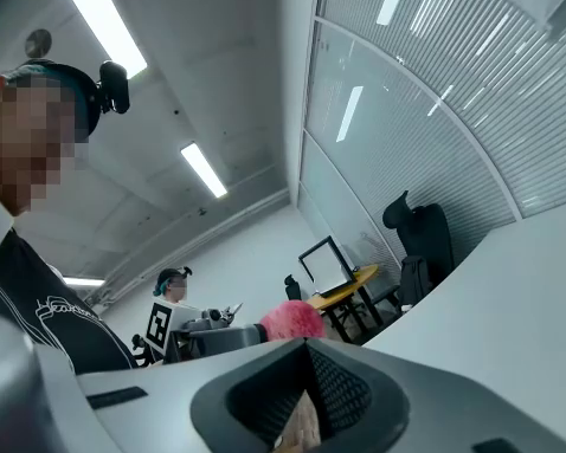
(1) Next, the distance between pixel [251, 222] and pixel [458, 130]. Measure in m.
Solution: 4.18
(2) Pixel [458, 130] is how far from the camera? Measure in m.
Solution: 0.54
(3) Is pixel [348, 142] less than 0.8 m out from the lens? (yes/no)
Solution: No
(4) Tell me the distance from the viewpoint to pixel [235, 204]. Measure in m.
Solution: 4.44
(5) Work out whether pixel [451, 285] or pixel [346, 123] is the more distant one.
Solution: pixel [346, 123]
